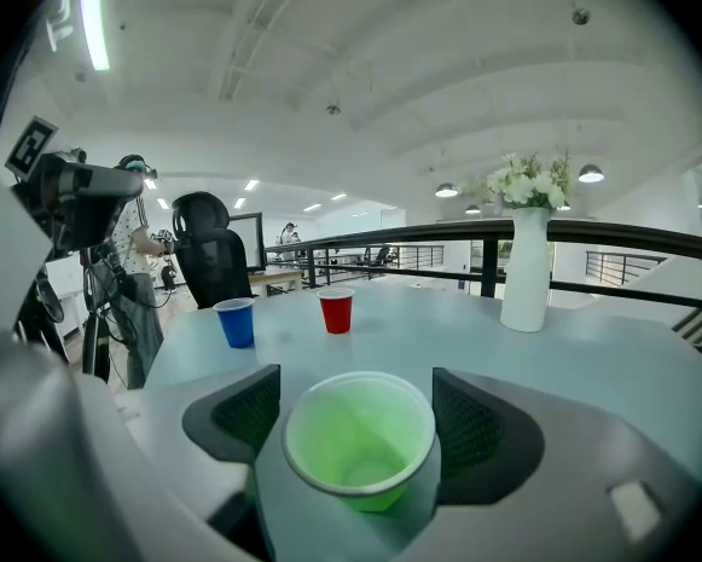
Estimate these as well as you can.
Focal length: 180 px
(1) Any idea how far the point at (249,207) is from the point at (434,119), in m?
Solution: 5.333m
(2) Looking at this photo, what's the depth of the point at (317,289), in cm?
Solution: 79.5cm
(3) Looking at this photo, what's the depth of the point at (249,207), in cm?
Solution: 489.0cm
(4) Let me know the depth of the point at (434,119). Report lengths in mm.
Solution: 2874mm
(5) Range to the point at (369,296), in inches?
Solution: 25.1in
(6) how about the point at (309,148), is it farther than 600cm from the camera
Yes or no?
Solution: no
